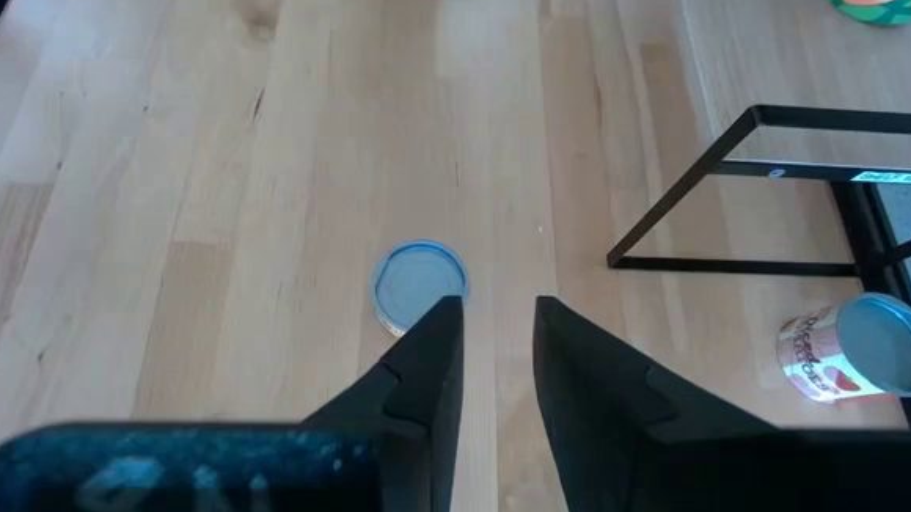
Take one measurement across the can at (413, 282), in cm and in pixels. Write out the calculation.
Physical size ≈ 6.4 cm
Opposite edges: (374, 306), (456, 257)
Apparent size = sqrt((456 - 374)^2 + (306 - 257)^2) = 96 px
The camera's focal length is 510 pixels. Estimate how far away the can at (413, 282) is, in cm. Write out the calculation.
Depth = focal length * physical size / apparent size = 510 * 6.4 / 96 = 34.0 cm
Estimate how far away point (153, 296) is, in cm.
34.8
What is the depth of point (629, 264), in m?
0.381
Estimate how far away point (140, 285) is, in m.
0.350
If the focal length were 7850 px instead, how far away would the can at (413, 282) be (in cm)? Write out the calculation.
Depth = focal length * physical size / apparent size = 7850 * 6.4 / 96 = 523.3 cm
